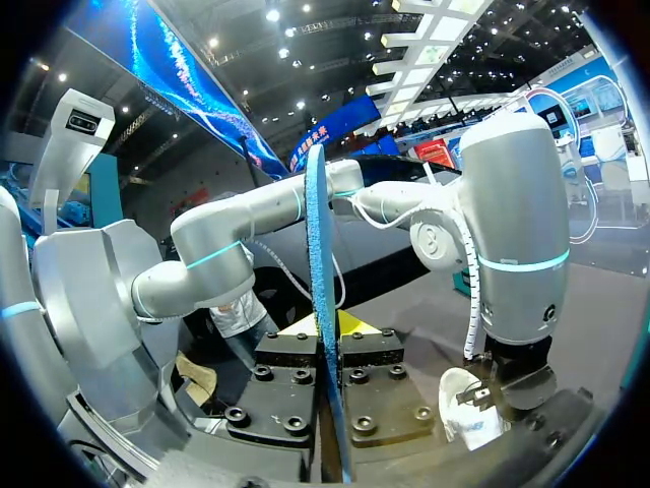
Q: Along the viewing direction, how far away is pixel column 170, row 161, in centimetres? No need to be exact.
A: The camera is 514 centimetres from pixel column 170, row 161.
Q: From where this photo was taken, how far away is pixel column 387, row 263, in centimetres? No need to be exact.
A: It's 273 centimetres away.
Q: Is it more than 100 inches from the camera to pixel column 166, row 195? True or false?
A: true
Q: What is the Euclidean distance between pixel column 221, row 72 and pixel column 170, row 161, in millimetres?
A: Just about 3249 millimetres.
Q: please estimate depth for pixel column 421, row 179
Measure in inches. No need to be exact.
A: Estimated at 104 inches.
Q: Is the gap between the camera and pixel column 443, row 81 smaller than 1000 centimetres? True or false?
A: true
